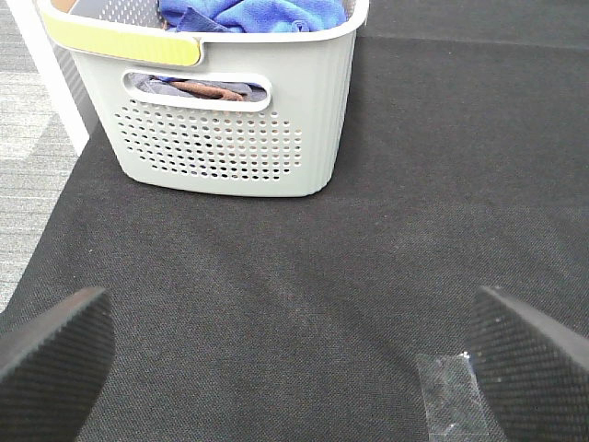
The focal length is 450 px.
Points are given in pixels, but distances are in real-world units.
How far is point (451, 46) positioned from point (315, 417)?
0.57 m

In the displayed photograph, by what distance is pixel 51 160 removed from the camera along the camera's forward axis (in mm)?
1631

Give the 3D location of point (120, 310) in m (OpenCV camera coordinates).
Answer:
(-0.155, 0.098, 0.410)

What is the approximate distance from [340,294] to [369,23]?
506 mm

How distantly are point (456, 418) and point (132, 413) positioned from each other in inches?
9.73

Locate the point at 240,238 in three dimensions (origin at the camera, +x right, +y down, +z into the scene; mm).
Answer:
(-53, 39, 461)

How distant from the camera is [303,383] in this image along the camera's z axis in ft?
1.20

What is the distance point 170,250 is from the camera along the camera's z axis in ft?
1.49

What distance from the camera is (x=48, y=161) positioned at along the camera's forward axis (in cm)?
162.7

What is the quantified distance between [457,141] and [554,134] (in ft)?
0.39

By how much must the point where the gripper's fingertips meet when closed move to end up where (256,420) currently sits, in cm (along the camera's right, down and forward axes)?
(-2.8, 13.4, 22.6)

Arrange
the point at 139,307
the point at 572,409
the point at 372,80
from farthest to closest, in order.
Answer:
the point at 372,80 → the point at 139,307 → the point at 572,409

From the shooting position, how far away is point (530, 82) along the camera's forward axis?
63.1cm

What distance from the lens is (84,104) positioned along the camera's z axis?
66.0 cm

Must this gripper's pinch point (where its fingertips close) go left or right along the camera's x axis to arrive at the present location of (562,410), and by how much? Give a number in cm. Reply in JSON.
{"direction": "right", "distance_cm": 5.1}

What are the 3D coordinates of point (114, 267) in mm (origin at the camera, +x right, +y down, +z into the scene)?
(-172, 64, 440)

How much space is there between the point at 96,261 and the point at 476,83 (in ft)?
1.74

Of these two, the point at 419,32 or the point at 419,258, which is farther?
the point at 419,32

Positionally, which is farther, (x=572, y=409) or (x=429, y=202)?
(x=429, y=202)

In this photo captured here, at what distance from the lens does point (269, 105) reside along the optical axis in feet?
1.27

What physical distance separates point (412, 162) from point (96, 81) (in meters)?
0.34

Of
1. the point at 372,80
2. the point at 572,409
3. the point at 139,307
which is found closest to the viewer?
the point at 572,409

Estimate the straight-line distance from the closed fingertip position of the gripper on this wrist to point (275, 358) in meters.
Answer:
0.28

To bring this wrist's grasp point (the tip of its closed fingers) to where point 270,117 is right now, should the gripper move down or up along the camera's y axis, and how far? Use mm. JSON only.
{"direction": "up", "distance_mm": 105}

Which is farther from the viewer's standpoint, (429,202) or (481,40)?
(481,40)

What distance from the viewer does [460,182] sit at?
0.51 m

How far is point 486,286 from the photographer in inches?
16.55
